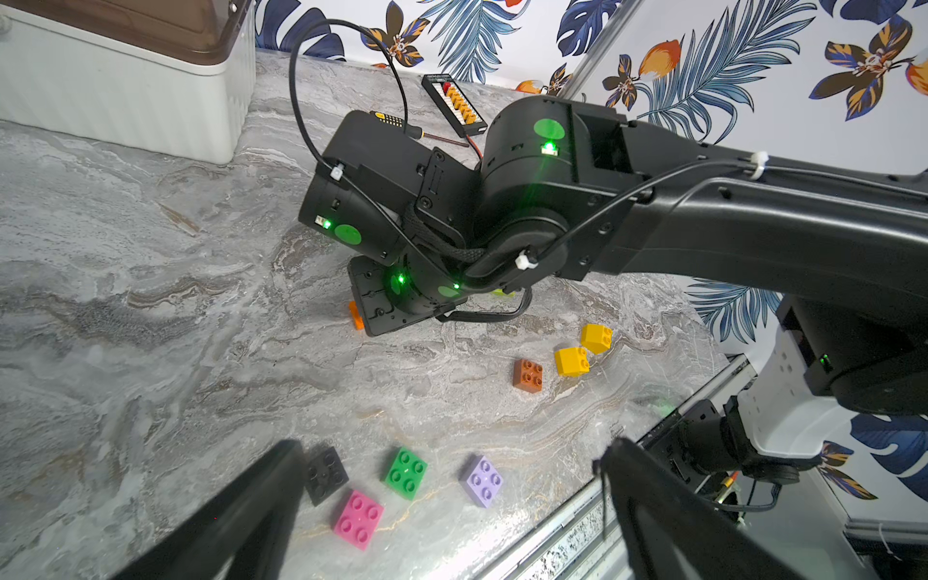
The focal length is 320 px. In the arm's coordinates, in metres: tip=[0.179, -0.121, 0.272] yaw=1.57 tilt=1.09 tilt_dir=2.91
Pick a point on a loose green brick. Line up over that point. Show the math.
Loose green brick: pixel (406, 472)
Where the gripper would land: (343, 483)
Offset right in the image ≈ 0.057 m
Offset up in the image ≈ 0.009 m
Image right, in the arm's axes = (cos(yaw), sin(yaw)) = (cos(1.57), sin(1.57)) = (0.001, 1.000)
Image up, in the arm's axes = (-sin(yaw), cos(yaw)) = (-1.000, 0.001)
Move = offset right · image right + offset up · image up = 0.057 · (0.001, 1.000) + 0.009 · (-1.000, 0.001) = (-0.009, 0.057) m
Target = tip + move = (0.179, -0.121) + (-0.009, 0.057) = (0.170, -0.064) m
Length of the move = √((-0.009)² + 0.057²) = 0.058 m
Lined up already (within 0.02 m)? 0.058 ≥ 0.02, so no
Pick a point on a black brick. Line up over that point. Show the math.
Black brick: pixel (326, 475)
Where the gripper would land: (343, 483)
Offset right in the image ≈ -0.015 m
Offset up in the image ≈ 0.006 m
Image right, in the arm's axes = (cos(yaw), sin(yaw)) = (cos(1.57), sin(1.57)) = (0.001, 1.000)
Image up, in the arm's axes = (-sin(yaw), cos(yaw)) = (-1.000, 0.001)
Move = offset right · image right + offset up · image up = -0.015 · (0.001, 1.000) + 0.006 · (-1.000, 0.001) = (-0.006, -0.015) m
Target = tip + move = (0.179, -0.121) + (-0.006, -0.015) = (0.173, -0.136) m
Length of the move = √((-0.006)² + (-0.015)²) = 0.016 m
Lined up already (within 0.02 m)? 0.016 < 0.02, so yes
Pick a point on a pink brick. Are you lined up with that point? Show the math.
Pink brick: pixel (357, 519)
Where the gripper would land: (343, 483)
Offset right in the image ≈ 0.017 m
Offset up in the image ≈ -0.024 m
Image right, in the arm's axes = (cos(yaw), sin(yaw)) = (cos(1.57), sin(1.57)) = (0.001, 1.000)
Image up, in the arm's axes = (-sin(yaw), cos(yaw)) = (-1.000, 0.001)
Move = offset right · image right + offset up · image up = 0.017 · (0.001, 1.000) + (-0.024) · (-1.000, 0.001) = (0.024, 0.017) m
Target = tip + move = (0.179, -0.121) + (0.024, 0.017) = (0.203, -0.104) m
Length of the move = √(0.024² + 0.017²) = 0.029 m
Lined up (within 0.02 m)? 0.029 ≥ 0.02, so no
